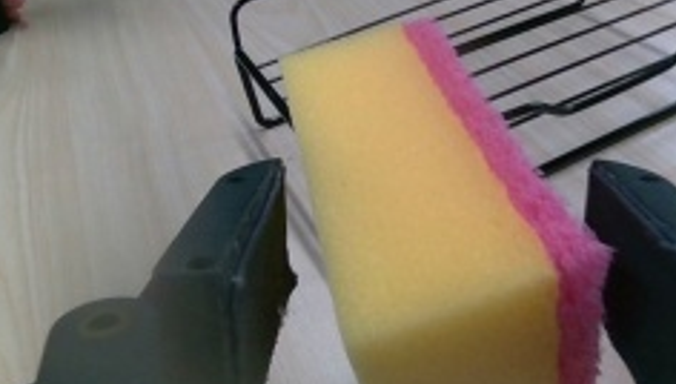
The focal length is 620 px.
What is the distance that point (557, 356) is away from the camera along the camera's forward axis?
0.076m

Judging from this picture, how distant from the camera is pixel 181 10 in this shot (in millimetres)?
434

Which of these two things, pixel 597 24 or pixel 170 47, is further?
pixel 170 47

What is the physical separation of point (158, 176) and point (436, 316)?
23.8cm

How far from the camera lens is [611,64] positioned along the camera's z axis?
11.34 inches

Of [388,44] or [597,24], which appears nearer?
[388,44]

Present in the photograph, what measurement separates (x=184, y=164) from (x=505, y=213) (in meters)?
0.234

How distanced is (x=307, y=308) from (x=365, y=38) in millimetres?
118

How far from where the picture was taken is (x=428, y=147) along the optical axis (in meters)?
0.089

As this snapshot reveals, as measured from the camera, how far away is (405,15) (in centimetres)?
36.6

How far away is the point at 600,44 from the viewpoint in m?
0.303

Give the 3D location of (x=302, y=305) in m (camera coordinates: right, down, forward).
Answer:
(-0.012, 0.038, 0.215)

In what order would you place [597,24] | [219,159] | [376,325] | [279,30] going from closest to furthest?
[376,325] < [219,159] < [597,24] < [279,30]

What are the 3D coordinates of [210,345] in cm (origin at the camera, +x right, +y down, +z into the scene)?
(-1.4, 1.7, 7.3)

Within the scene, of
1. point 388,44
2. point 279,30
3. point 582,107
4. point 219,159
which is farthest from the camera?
point 279,30

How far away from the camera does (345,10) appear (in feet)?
1.273

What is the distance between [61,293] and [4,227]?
0.196ft

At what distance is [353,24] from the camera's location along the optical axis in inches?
14.55

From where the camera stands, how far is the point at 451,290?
70 millimetres

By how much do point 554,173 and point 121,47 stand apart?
0.947 feet

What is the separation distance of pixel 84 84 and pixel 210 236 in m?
0.329

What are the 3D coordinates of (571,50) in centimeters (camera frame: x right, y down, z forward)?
(11.8, -7.2, 30.5)

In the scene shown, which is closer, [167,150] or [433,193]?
[433,193]
